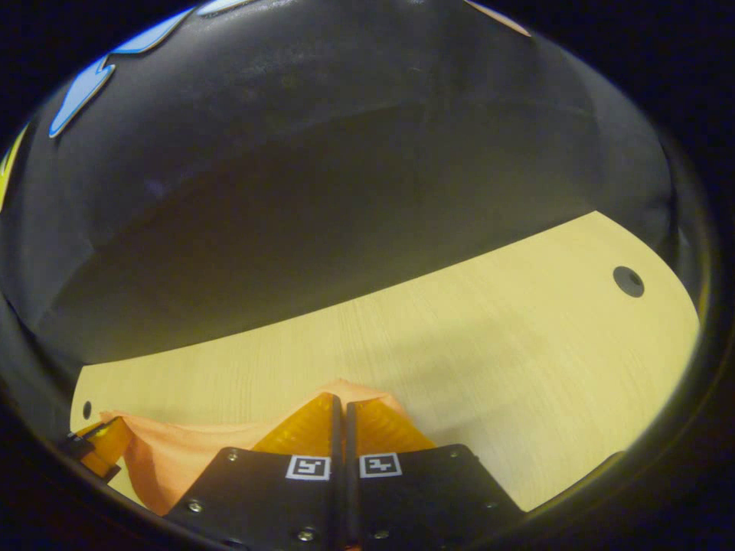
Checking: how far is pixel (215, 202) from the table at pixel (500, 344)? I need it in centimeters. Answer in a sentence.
The distance separating pixel (215, 202) and the table at pixel (500, 344) is roughly 28.4 cm.

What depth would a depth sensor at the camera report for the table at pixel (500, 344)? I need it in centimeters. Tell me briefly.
The depth at the table at pixel (500, 344) is 19.4 cm.

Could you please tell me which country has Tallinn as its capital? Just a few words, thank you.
Estonia

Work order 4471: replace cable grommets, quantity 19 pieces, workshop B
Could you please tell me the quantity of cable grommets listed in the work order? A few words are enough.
19 pieces

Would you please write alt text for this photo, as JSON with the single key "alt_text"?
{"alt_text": "Fisheye view of a gripper with black plates and orange fingers above a pale wood-grain table, with a dark backdrop behind it."}

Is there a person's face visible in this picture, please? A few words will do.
No, no face is visible.

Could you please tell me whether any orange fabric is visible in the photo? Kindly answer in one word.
Yes

